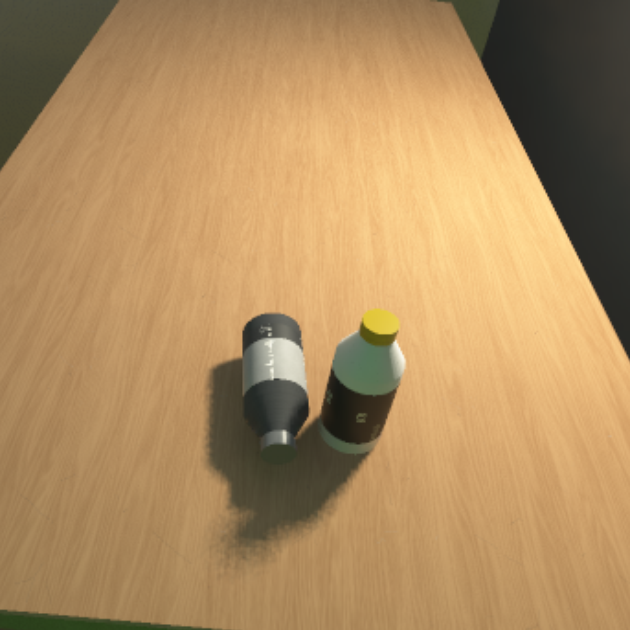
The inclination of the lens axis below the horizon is 41°.
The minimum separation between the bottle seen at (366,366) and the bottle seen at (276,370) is 1.3 centimetres.
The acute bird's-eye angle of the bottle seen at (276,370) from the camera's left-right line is 85°.
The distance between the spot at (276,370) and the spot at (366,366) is 8.8 centimetres.
